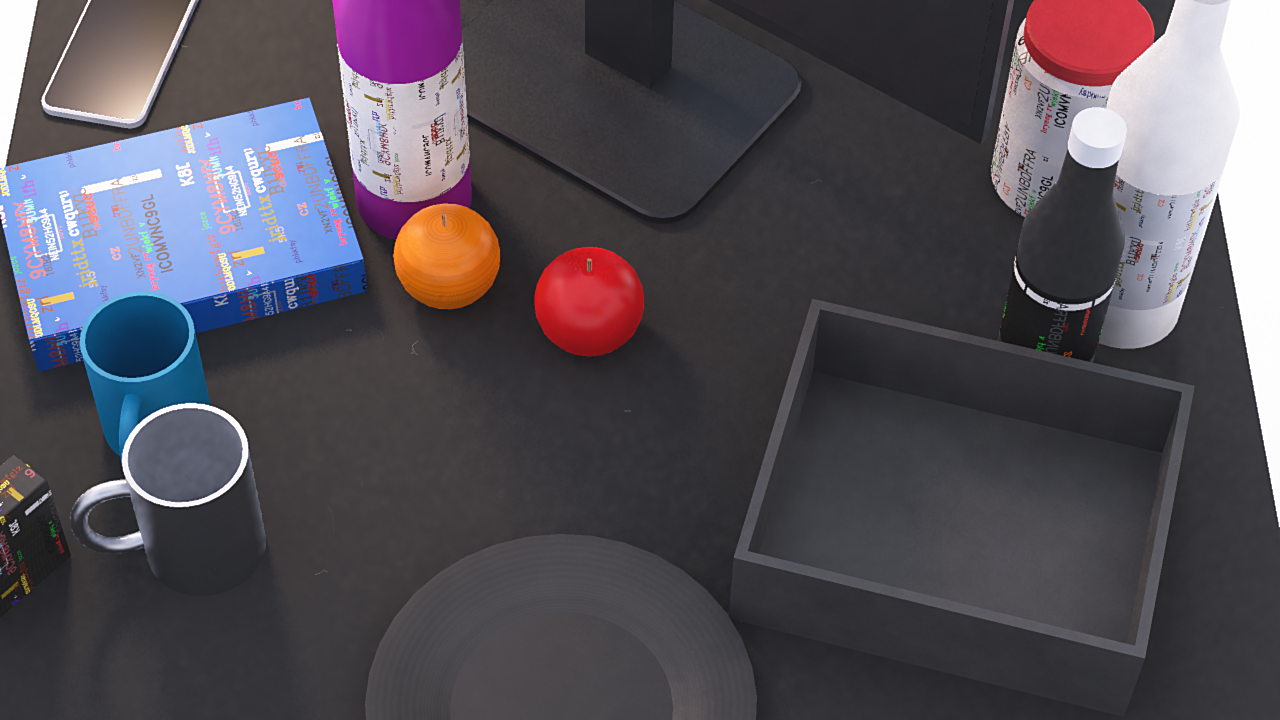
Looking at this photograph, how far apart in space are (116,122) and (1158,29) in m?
0.72

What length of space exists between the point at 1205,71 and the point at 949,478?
29.0 centimetres

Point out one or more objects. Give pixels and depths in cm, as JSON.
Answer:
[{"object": "mug", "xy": [137, 351], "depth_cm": 152.8}, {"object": "bin", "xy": [964, 506], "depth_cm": 150.6}]

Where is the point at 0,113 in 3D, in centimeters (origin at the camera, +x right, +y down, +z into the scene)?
(-64.8, -25.0, 253.5)

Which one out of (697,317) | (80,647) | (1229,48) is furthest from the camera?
(1229,48)

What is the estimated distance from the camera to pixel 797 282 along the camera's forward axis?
1610 mm

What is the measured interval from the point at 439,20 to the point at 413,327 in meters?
0.21

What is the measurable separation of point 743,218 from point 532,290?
0.492 ft

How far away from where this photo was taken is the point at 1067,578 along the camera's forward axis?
147.7cm

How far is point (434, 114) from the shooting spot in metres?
1.54

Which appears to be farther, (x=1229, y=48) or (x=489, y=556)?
(x=1229, y=48)

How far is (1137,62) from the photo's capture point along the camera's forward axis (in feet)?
4.72

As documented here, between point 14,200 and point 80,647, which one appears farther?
point 14,200

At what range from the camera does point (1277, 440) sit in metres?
2.32

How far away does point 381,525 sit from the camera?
1.50 metres

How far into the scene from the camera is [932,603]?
1.39 m

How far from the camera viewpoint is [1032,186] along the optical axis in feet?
5.29

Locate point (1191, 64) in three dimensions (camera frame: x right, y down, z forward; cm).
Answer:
(31.0, -16.6, 140.4)
